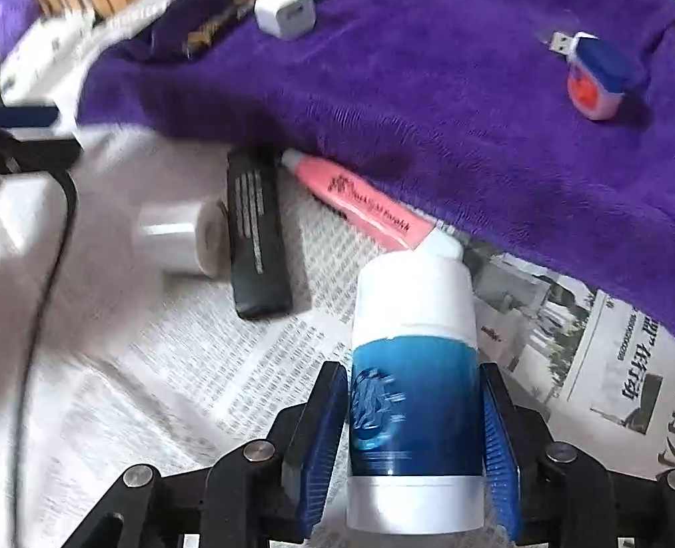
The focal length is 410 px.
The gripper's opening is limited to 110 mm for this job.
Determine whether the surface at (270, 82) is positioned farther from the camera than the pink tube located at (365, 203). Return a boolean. True
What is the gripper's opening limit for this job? 110 mm
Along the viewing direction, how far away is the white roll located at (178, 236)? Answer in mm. Approximately 142 millimeters
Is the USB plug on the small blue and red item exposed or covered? Exposed
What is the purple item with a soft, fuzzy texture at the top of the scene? It is a purple cloth, like a towel.
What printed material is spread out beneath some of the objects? Sheets of newspaper are spread out beneath them.
